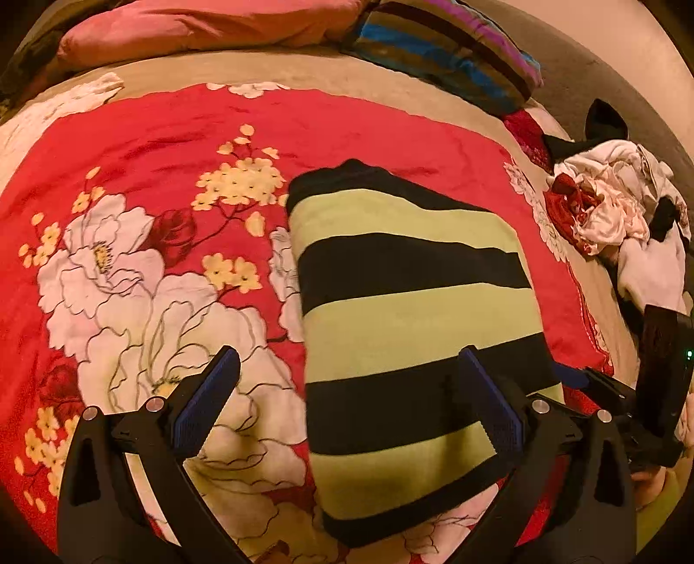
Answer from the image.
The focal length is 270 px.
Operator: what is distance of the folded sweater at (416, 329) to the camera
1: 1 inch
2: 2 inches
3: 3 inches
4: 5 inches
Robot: 4: 5 inches
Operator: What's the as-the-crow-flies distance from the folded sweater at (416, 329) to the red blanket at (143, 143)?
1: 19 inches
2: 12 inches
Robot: 2: 12 inches
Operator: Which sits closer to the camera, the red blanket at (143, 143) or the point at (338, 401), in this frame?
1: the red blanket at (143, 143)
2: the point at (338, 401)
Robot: 2: the point at (338, 401)
